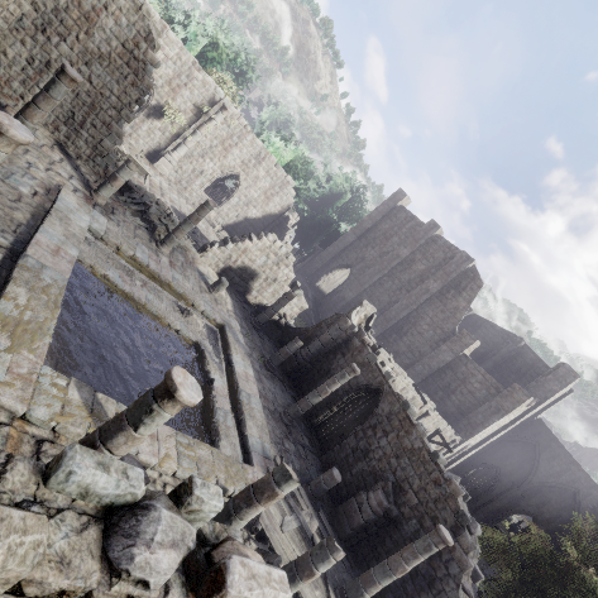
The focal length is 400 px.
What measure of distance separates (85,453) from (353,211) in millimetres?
47490

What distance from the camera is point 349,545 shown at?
15.4 metres

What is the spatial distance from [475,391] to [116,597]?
97.0 feet

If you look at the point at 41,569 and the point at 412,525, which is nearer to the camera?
the point at 41,569

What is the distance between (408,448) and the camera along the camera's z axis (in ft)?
54.3

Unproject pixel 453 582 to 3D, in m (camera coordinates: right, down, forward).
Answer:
(5.03, 9.19, 13.22)

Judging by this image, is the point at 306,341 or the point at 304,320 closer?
the point at 306,341

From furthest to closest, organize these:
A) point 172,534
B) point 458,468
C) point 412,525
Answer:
point 458,468 → point 412,525 → point 172,534

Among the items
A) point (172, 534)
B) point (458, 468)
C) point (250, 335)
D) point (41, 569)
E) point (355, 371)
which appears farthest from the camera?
point (458, 468)

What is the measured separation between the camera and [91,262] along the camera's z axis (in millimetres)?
14090

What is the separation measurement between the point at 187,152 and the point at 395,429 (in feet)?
74.9

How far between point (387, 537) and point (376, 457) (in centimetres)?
299

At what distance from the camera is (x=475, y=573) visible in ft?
44.0

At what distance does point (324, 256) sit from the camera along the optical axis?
127 feet

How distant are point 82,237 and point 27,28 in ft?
30.1

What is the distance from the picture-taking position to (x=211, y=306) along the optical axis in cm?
1901

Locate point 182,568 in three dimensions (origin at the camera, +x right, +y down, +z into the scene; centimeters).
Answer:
(-76, 177, 270)

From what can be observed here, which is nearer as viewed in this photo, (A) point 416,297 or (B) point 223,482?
(B) point 223,482

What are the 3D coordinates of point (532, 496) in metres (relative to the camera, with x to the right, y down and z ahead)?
(18.88, 15.86, 32.62)

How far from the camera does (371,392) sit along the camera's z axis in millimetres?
19395

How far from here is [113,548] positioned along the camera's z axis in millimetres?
2328

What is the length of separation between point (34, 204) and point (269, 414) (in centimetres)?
1140

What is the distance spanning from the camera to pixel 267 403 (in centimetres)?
1742
